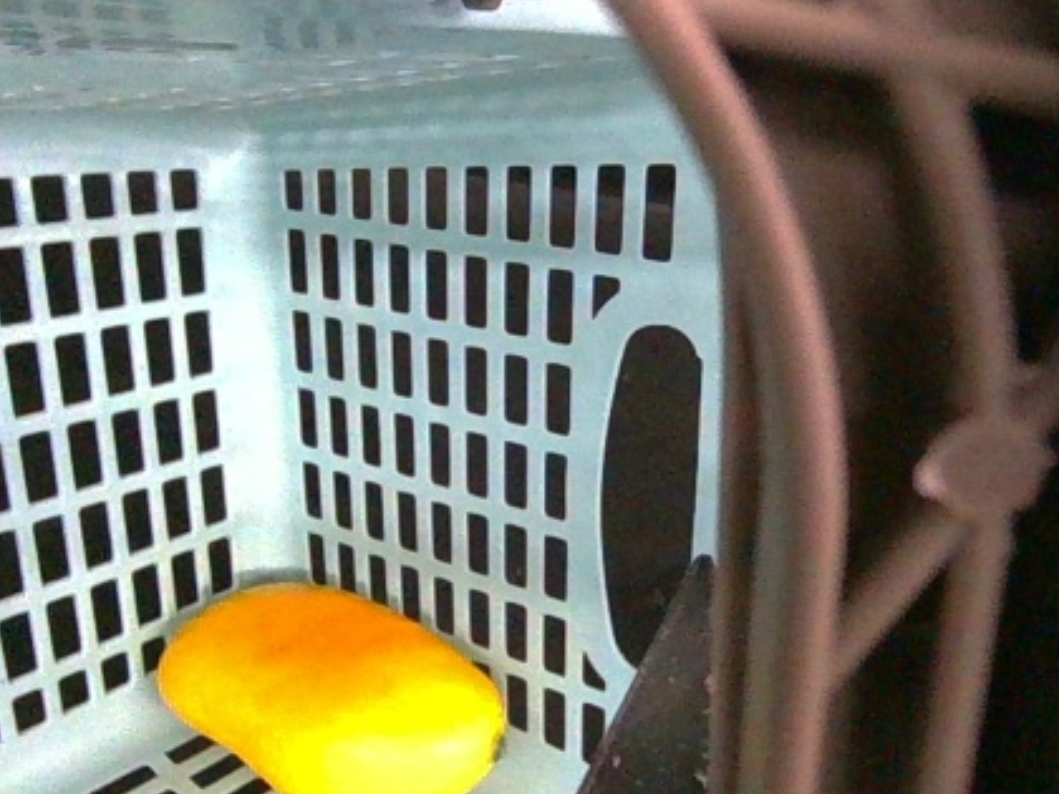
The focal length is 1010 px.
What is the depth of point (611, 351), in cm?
26.7
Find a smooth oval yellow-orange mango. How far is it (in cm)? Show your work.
Position in the image: (364, 719)
Endpoints: (273, 782), (397, 616)
Apparent size = √((397 − 273)² + (782 − 616)²) = 207 px
Actual size ≈ 6.1 cm
Depth = focal length × actual size ÷ apparent size = 1010 × 6.1 ÷ 207 = 29.8 cm
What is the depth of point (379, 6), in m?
0.11
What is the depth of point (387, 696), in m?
0.29
